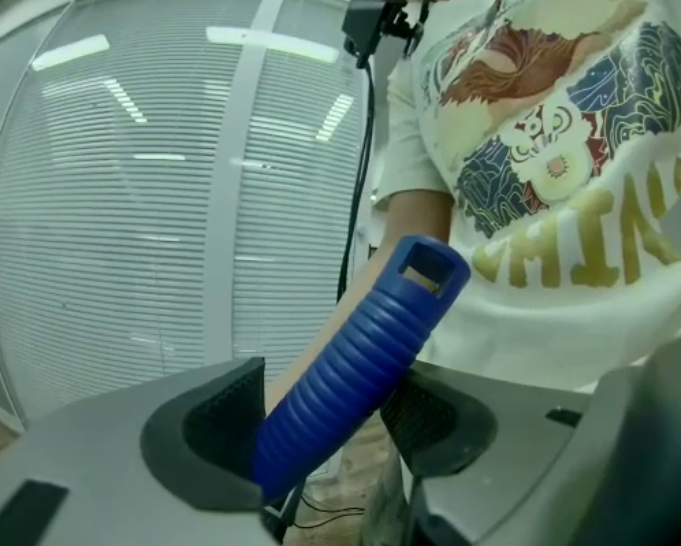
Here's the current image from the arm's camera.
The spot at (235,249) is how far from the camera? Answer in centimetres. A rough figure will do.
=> Approximately 56 cm.
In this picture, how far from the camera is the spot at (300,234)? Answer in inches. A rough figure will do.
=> Approximately 25 in.
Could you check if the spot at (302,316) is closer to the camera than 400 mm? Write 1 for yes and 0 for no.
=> 0
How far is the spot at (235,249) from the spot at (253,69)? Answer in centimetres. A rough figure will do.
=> Approximately 65 cm.
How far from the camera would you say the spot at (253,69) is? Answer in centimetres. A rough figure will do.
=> Approximately 48 cm.
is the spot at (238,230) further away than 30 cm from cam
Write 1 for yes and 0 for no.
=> 1
